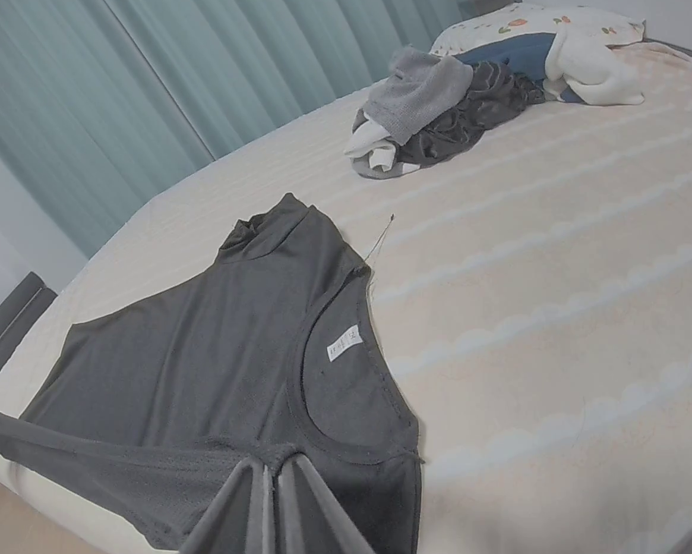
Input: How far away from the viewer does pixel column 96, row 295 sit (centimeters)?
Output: The camera is 61 cm from pixel column 96, row 295.
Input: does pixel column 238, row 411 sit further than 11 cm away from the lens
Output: Yes.
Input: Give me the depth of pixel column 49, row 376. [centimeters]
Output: I'd estimate 37 cm.
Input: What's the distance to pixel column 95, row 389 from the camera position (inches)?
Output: It's roughly 12 in from the lens.
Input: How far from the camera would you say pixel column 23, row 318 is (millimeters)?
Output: 1434 mm from the camera.
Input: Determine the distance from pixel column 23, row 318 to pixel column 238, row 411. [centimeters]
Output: Roughly 253 cm.
